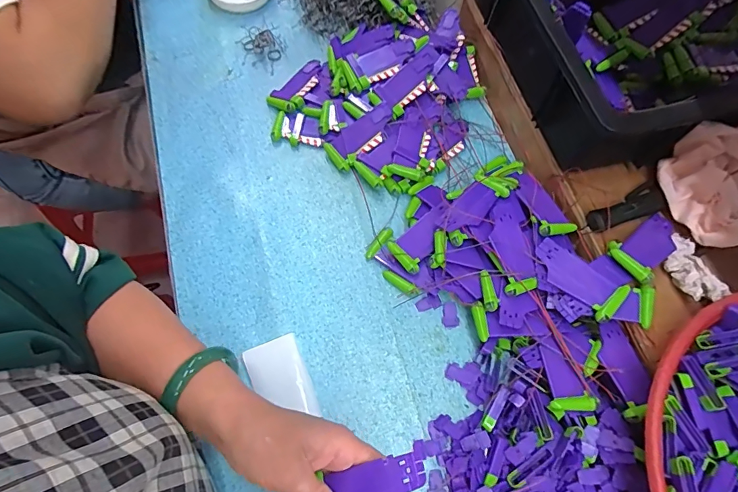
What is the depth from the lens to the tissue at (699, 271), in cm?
39.3
